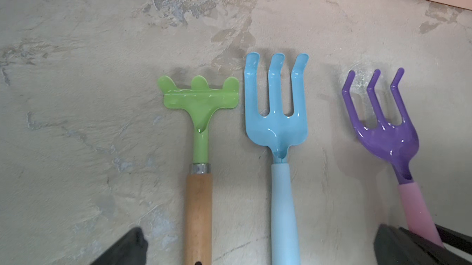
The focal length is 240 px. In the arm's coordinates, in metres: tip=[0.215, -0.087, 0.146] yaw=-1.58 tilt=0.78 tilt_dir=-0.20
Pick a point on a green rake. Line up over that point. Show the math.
Green rake: at (198, 140)
Going straight down, the gripper lands at: (239, 208)
Offset right in the image ≈ -0.040 m
Offset up in the image ≈ 0.057 m
Image right, in the arm's axes = (cos(yaw), sin(yaw)) = (cos(-1.58), sin(-1.58)) = (-0.009, -1.000)
Image up, in the arm's axes = (-sin(yaw), cos(yaw)) = (1.000, -0.009)
Move = offset right × image right + offset up × image up = -0.040 × (-0.009, -1.000) + 0.057 × (1.000, -0.009) = (0.057, 0.039) m
New position = tip + move = (0.215, -0.087) + (0.057, 0.039) = (0.272, -0.048) m
Length of the move = √(0.057² + 0.039²) = 0.069 m
Lined up before the move (within 0.02 m)? 0.069 ≥ 0.02, so no
